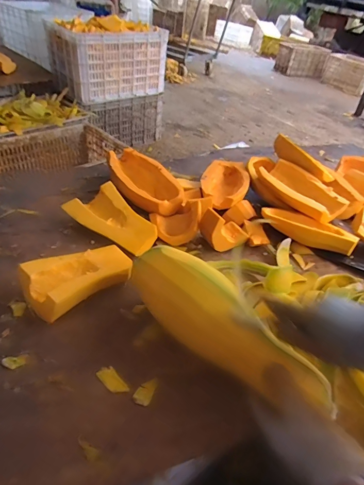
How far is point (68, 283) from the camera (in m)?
0.507
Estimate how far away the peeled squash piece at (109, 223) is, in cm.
67.4
